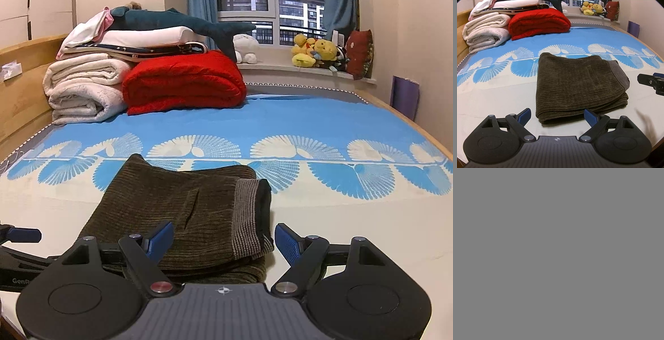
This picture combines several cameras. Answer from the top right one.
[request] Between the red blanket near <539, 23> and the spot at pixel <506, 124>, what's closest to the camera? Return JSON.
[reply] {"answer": "spot at pixel <506, 124>"}
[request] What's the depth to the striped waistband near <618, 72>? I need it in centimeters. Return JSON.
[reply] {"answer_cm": 28}
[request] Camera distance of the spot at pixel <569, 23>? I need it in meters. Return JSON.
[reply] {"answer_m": 0.77}
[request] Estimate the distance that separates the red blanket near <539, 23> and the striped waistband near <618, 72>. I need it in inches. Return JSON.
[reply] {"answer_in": 30}
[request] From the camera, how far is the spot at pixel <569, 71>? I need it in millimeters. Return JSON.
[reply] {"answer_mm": 335}
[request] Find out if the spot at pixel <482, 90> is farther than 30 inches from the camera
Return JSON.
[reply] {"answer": false}
